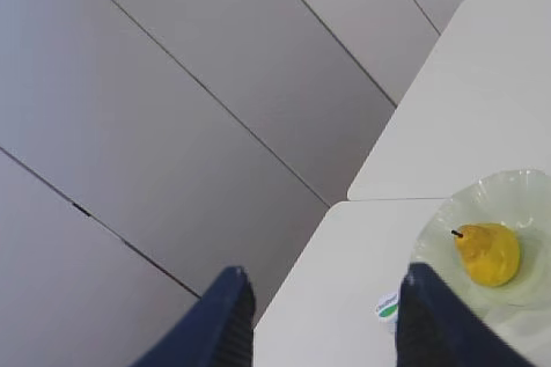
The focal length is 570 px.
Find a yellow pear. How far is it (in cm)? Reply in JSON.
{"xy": [489, 248], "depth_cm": 64.1}
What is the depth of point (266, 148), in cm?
154.6
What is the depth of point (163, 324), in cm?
134.0
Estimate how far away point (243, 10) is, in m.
1.532
